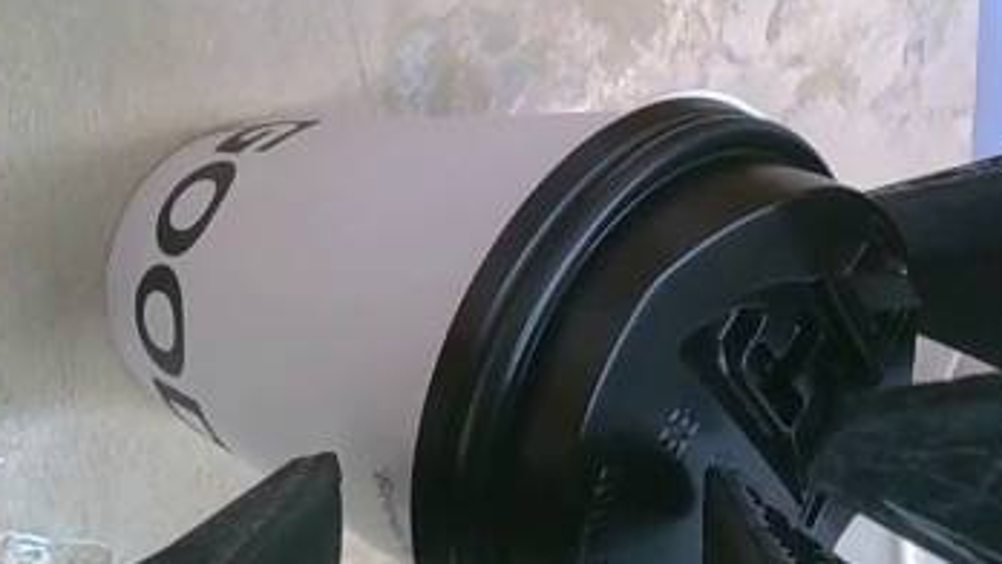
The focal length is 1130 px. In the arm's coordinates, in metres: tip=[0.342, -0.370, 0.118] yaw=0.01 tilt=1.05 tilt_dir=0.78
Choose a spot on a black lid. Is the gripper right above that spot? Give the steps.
Black lid: at (666, 320)
Going straight down, the gripper lands at: (517, 487)
Offset right in the image ≈ 0.002 m
Offset up in the image ≈ 0.025 m
Image right, in the arm's axes = (cos(yaw), sin(yaw)) = (cos(0.01), sin(0.01)) = (1.000, 0.010)
Image up, in the arm's axes = (-sin(yaw), cos(yaw)) = (-0.010, 1.000)
Move = offset right × image right + offset up × image up = 0.002 × (1.000, 0.010) + 0.025 × (-0.010, 1.000) = (0.002, 0.025) m
Target = tip + move = (0.342, -0.370) + (0.002, 0.025) = (0.344, -0.345) m
Distance to move = √(0.002² + 0.025²) = 0.025 m
Lined up (within 0.02 m)? 0.025 ≥ 0.02, so no
